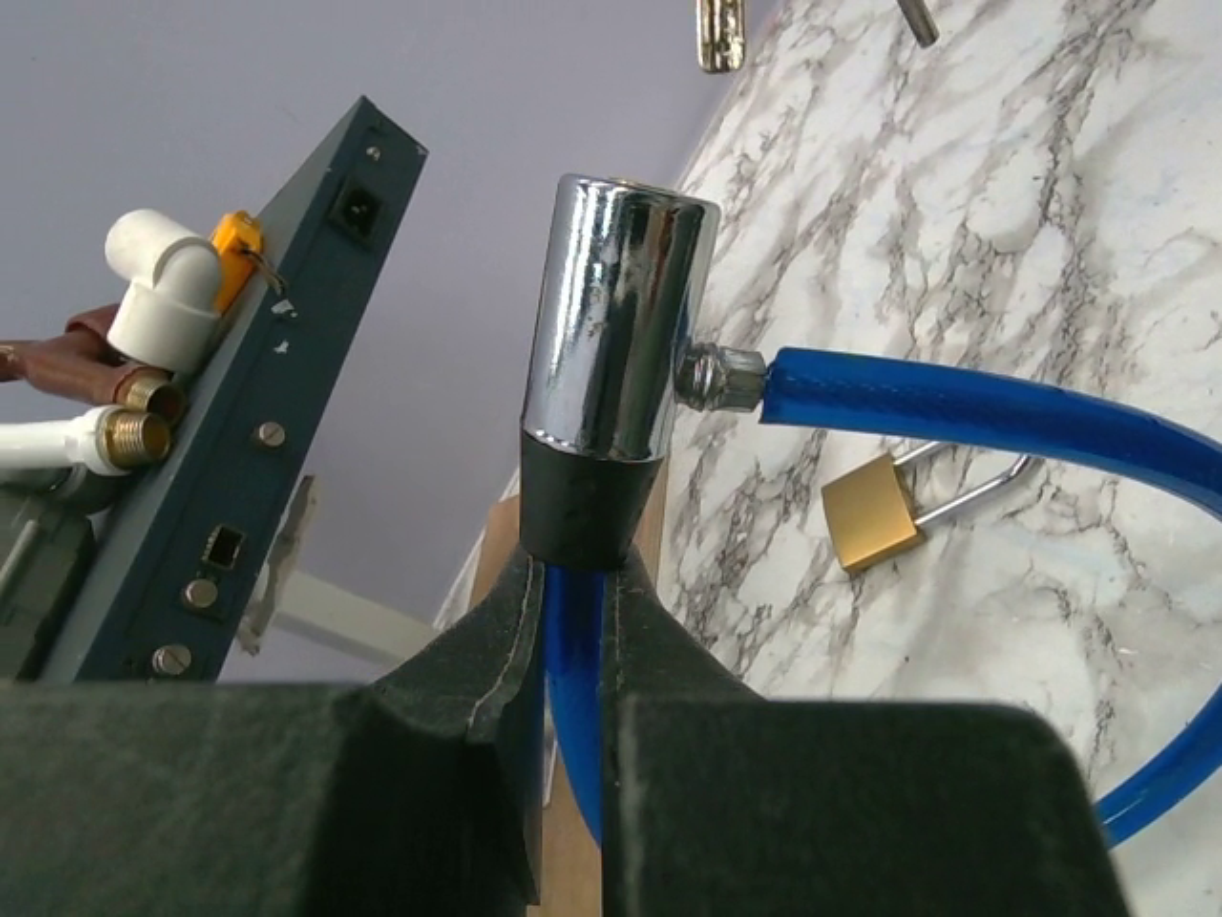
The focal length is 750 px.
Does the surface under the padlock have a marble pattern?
Yes, it has a white and grey marble pattern.
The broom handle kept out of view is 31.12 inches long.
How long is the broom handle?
31.12 inches
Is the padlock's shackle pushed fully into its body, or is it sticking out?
The padlock's shackle is sticking out of its body.
I'm about to grab the chrome cylinder at 621,316. How wide is it (cm)? A rough figure will do.
2 cm.
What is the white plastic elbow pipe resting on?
It is resting on top of the dark blue-grey box with screws and sockets.
